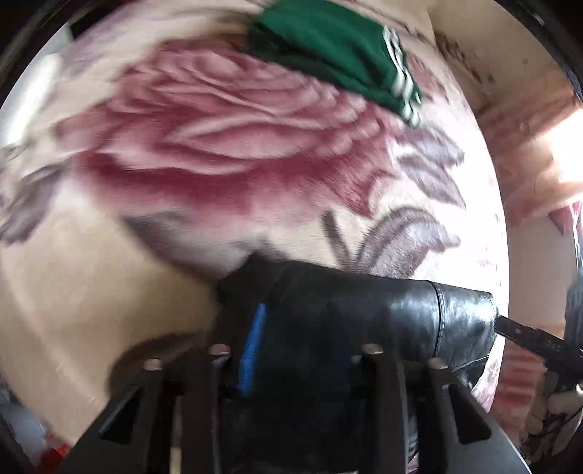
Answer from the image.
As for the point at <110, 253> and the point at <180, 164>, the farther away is the point at <180, 164>.
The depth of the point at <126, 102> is 19.8 cm.
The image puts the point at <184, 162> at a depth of 21.1 cm.
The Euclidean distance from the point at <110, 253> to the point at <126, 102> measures 21.4 cm.
